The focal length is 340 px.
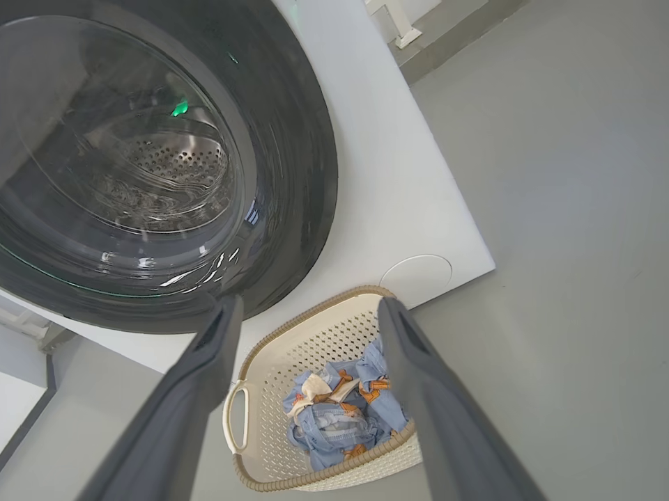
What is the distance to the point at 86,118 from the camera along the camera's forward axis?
35.0 cm

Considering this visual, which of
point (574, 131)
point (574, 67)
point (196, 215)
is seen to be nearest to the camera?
point (196, 215)

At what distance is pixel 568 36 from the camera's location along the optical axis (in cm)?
78.7

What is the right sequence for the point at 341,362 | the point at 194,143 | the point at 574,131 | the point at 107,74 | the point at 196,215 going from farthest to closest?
the point at 574,131, the point at 341,362, the point at 196,215, the point at 194,143, the point at 107,74

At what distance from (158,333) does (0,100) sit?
329 millimetres

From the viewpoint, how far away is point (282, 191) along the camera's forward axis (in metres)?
0.352

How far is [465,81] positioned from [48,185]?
0.931 meters

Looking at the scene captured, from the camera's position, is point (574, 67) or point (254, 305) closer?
point (254, 305)

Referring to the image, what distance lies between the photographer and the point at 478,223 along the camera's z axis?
62.3 centimetres

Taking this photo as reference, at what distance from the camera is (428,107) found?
94.1 centimetres

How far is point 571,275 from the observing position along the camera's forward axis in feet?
1.590

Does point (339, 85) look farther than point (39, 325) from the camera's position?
No

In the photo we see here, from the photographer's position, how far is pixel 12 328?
1.317m

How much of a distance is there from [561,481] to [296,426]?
0.308 m

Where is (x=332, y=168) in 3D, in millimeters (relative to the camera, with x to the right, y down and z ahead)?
(-1, -80, 341)

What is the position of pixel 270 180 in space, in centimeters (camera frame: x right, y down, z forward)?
(-6.5, -7.1, 34.9)

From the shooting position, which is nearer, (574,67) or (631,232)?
(631,232)

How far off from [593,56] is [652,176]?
1.148 ft

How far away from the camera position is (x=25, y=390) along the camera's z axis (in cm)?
114.8

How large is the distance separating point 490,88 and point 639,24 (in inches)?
10.82

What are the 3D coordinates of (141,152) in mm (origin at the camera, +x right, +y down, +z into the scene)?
(-229, -116, 391)

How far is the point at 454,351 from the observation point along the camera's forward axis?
51.1cm

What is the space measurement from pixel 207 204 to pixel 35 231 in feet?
0.700
